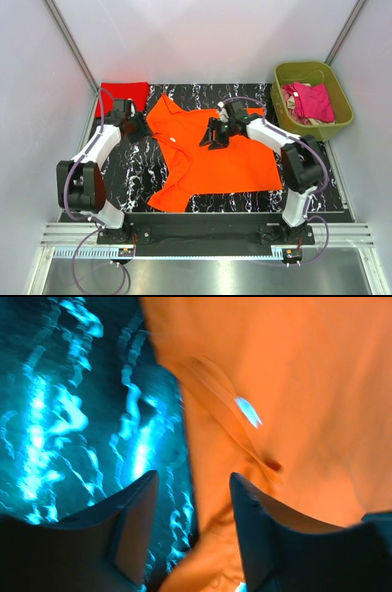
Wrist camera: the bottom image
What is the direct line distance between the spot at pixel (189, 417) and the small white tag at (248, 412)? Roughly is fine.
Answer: 7cm.
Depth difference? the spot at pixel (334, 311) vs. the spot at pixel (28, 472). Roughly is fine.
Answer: 7cm.
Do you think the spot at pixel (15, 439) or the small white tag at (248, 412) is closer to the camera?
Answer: The spot at pixel (15, 439).
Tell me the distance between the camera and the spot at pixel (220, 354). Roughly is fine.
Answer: 24cm.
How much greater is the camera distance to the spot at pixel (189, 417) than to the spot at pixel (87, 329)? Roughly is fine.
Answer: 5cm.
